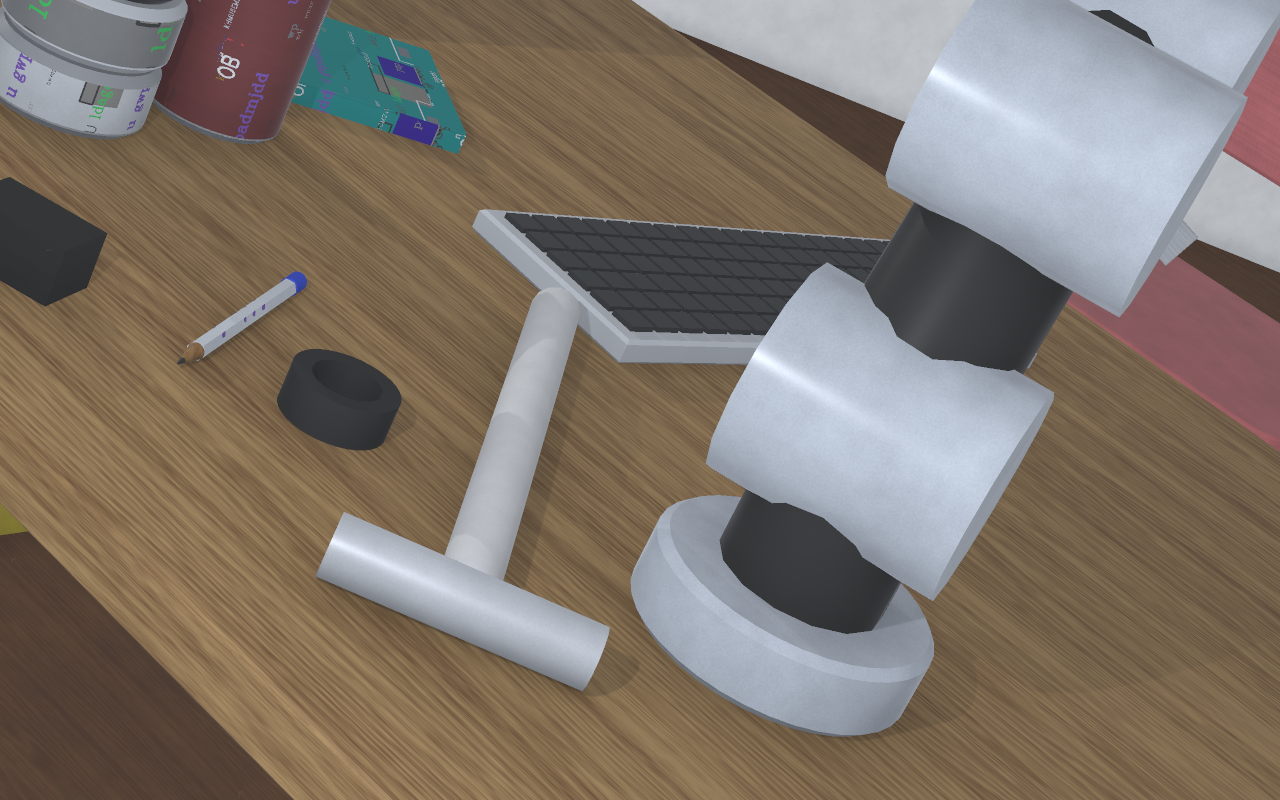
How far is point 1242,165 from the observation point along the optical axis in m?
5.01

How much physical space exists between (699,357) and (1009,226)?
1.140 ft

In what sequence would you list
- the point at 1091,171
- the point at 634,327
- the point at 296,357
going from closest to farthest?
the point at 1091,171, the point at 296,357, the point at 634,327

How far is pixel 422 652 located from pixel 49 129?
0.41 meters

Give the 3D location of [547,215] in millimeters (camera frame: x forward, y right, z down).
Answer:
(1336, -50, -100)

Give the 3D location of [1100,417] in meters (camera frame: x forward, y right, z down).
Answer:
(1.478, 0.275, 0.010)

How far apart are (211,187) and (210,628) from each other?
0.39m

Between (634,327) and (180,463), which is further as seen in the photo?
(634,327)

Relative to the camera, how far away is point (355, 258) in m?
1.21

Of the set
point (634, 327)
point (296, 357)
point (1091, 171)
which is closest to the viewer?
point (1091, 171)

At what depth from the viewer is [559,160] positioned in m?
1.47

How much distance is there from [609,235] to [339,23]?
247 millimetres

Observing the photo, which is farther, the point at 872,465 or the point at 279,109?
the point at 279,109

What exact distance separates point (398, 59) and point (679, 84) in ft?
0.99

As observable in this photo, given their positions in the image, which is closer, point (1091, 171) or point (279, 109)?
point (1091, 171)

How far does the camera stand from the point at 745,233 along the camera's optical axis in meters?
1.44

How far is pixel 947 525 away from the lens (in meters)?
0.95

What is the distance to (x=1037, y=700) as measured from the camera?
1.11m

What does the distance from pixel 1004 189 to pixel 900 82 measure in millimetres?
3983

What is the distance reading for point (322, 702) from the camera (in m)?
0.86

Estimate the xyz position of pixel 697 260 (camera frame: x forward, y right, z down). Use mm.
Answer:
(1365, 32, -77)

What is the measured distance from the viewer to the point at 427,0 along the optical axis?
1.63 metres

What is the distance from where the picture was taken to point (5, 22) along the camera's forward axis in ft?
3.90
